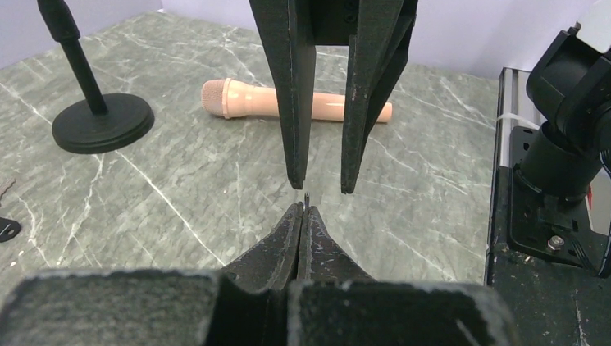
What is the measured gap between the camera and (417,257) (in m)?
0.303

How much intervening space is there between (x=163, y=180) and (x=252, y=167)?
0.092 meters

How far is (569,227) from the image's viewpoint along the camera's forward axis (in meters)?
0.306

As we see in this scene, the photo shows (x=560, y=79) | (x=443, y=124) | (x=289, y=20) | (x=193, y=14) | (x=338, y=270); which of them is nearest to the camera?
(x=338, y=270)

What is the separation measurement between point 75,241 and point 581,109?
1.413 feet

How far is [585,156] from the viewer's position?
0.965 feet

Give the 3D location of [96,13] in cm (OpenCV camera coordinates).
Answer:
(-38.3, -29.3, 65.6)

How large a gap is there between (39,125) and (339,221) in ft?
1.274

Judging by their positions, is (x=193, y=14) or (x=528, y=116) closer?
(x=528, y=116)

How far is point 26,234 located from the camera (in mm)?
320

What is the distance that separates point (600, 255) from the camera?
0.294 metres

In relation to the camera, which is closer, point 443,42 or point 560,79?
point 560,79

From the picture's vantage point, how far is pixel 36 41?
583 mm

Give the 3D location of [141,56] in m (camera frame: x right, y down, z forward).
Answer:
(-0.269, -0.192, 0.588)

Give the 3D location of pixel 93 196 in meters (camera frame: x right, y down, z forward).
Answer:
(-0.208, 0.023, 0.355)

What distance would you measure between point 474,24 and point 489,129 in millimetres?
212

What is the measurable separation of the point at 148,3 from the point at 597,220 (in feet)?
2.783

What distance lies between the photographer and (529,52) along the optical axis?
0.547 meters

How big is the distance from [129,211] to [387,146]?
0.283 metres

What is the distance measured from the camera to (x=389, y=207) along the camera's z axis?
345 millimetres

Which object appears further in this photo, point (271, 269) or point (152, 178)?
point (152, 178)

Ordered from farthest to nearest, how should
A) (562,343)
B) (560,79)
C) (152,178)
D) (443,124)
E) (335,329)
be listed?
(443,124) > (152,178) > (560,79) > (562,343) > (335,329)

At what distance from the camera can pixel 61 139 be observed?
0.402 m
